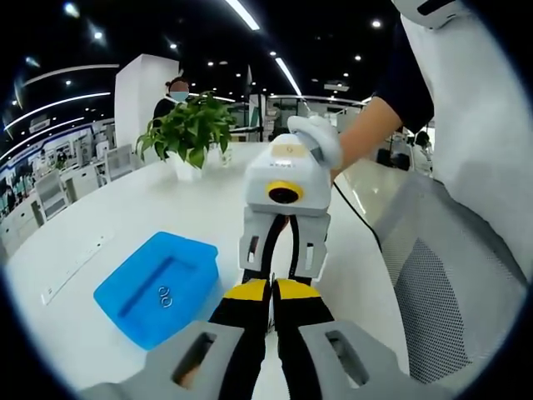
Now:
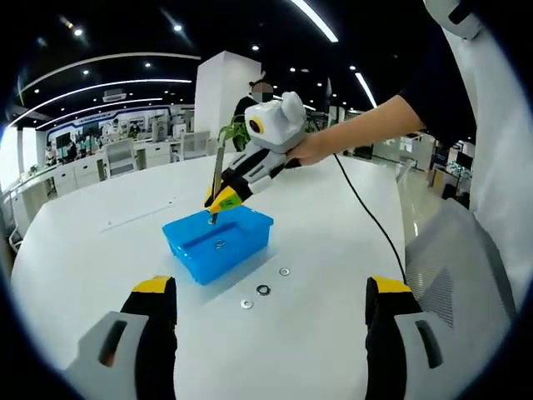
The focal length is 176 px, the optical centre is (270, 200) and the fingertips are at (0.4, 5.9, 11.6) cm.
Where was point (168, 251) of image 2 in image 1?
[109, 321]
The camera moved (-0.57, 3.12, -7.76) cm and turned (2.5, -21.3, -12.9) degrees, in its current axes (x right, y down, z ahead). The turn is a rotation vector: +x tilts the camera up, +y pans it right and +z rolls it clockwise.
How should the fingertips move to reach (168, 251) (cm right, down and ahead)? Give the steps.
Same point in image 1: (109, 321)
Lens distortion: too large to triangulate
Depth ≈ 27.9 cm
Right of the camera ≈ -18.9 cm
Down from the camera ≈ 9.5 cm
From the fingertips = (right, down, depth) − fingertips = (-18.9, 9.5, 27.9) − (0.4, 5.9, 11.6) = (-19.3, 3.6, 16.3) cm
If I closed now, would that point be between the fingertips? no
